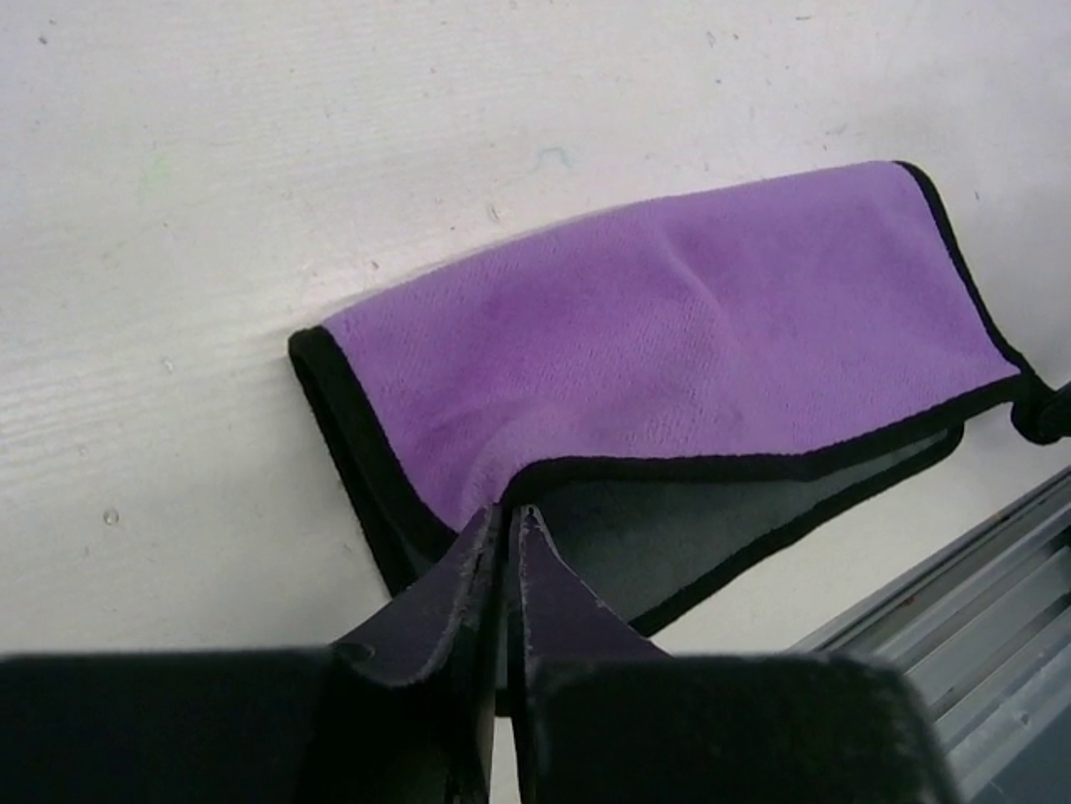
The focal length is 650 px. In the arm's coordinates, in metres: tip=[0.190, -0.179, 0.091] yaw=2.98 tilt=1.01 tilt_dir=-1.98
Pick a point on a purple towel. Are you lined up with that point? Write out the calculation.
Purple towel: pixel (763, 339)
Where the gripper would land if lowered vertically: (445, 506)
Error right in the image: about 0.127 m
Error up in the image: about 0.064 m
Image right, in the arm's axes = (cos(yaw), sin(yaw)) = (cos(2.98), sin(2.98)) = (-0.987, 0.161)
Image up, in the arm's axes = (-sin(yaw), cos(yaw)) = (-0.161, -0.987)
Move = error right * image right + error up * image up = 0.127 * (-0.987, 0.161) + 0.064 * (-0.161, -0.987) = (-0.136, -0.043) m
New position = tip + move = (0.190, -0.179) + (-0.136, -0.043) = (0.054, -0.222) m
Length of the move = sqrt((-0.136)^2 + (-0.043)^2) = 0.143 m
Lined up (within 0.02 m)? 0.143 >= 0.02, so no
